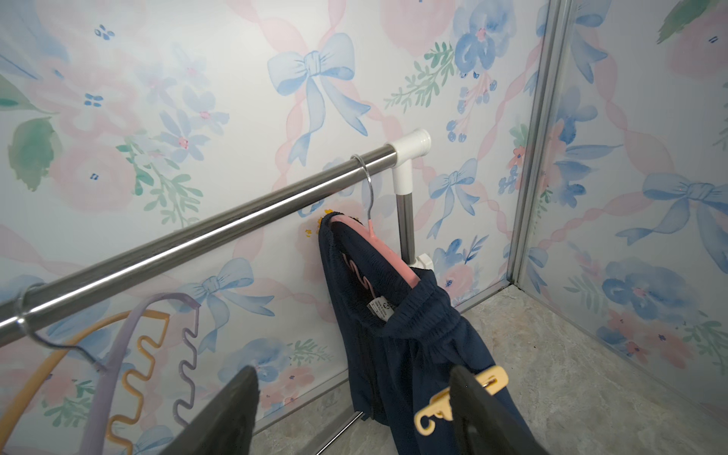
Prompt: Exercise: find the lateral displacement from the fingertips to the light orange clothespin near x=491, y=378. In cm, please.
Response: About 9.8 centimetres to the right.

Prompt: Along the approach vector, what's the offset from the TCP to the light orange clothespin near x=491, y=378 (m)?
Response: 0.060 metres from the fingertips.

